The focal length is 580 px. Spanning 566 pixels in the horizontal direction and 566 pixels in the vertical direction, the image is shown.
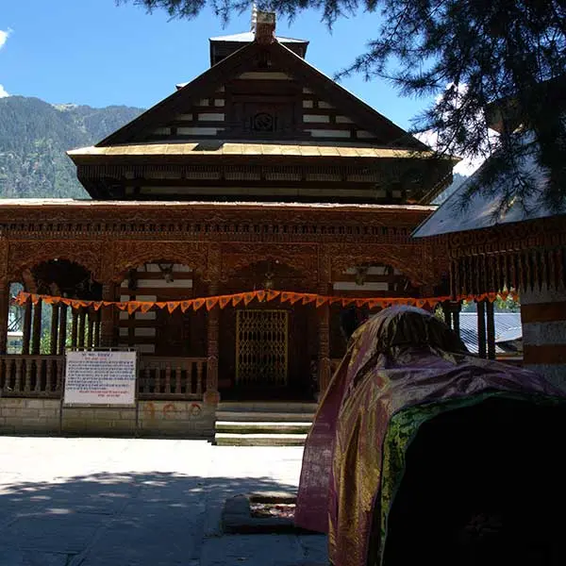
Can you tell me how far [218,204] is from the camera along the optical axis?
40.1 feet

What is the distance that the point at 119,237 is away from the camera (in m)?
12.6

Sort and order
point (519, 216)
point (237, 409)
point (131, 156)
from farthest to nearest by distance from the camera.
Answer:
point (131, 156) → point (237, 409) → point (519, 216)

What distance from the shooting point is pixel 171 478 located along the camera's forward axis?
806cm

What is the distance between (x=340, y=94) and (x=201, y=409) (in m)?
9.08

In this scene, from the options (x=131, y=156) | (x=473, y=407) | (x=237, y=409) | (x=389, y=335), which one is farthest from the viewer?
(x=131, y=156)

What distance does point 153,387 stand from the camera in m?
13.4

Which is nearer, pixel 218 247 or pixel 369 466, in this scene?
pixel 369 466

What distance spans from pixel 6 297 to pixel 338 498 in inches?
450

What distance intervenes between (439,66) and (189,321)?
1119cm

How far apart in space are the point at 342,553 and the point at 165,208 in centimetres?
996

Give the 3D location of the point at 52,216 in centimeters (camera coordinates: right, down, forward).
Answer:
(-494, -142, 1251)

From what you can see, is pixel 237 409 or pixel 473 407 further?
pixel 237 409

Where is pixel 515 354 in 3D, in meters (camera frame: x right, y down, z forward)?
(10.68, 3.27, 26.83)

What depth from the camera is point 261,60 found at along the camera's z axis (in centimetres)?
1617

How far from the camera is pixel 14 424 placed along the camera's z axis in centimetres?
1223

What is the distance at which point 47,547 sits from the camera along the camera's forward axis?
4.89m

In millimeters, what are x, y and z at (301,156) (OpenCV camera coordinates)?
(452, -3118, 14359)

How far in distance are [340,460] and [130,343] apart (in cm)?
1229

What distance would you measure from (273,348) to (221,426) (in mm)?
3708

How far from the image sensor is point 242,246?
12648mm

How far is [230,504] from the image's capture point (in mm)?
5988

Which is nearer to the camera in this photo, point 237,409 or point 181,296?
point 237,409
